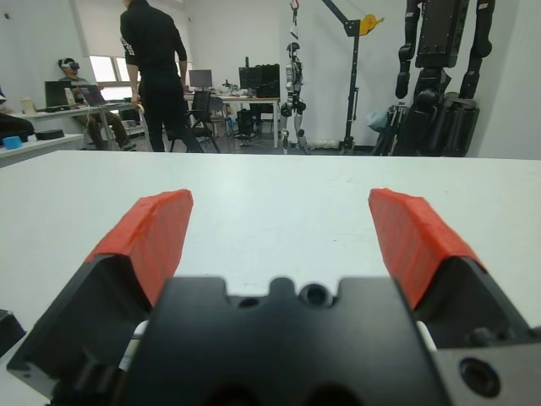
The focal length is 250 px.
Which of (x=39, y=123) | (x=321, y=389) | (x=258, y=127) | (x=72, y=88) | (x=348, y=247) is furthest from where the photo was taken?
(x=258, y=127)

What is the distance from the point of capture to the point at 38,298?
22.6 cm

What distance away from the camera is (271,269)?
260mm

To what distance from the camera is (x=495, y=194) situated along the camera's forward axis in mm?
426

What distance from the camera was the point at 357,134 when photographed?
119.23 inches

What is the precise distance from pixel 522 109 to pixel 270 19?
10.854 ft

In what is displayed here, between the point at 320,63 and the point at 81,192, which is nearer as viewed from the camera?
the point at 81,192

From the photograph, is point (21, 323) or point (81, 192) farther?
point (81, 192)

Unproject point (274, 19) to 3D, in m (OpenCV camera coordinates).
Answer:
(-0.064, -2.805, 3.530)

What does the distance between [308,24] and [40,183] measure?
3.083 m

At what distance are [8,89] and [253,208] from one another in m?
3.316

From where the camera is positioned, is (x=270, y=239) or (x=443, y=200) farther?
(x=443, y=200)

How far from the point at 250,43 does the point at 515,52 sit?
3.261 metres

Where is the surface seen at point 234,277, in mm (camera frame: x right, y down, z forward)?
(-44, 57, 249)

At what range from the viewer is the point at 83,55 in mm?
2938

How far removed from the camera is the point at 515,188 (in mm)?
454

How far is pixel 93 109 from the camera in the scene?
2459 mm

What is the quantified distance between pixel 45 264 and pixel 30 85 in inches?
133.27

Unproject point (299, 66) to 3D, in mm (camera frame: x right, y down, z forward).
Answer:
(221, -1623, 2677)

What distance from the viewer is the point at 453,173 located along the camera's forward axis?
530 millimetres

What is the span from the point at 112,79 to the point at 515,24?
433.6 cm

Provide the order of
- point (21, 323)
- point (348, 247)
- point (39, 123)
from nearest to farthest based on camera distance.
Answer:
point (21, 323), point (348, 247), point (39, 123)

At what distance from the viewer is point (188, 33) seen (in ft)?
12.819
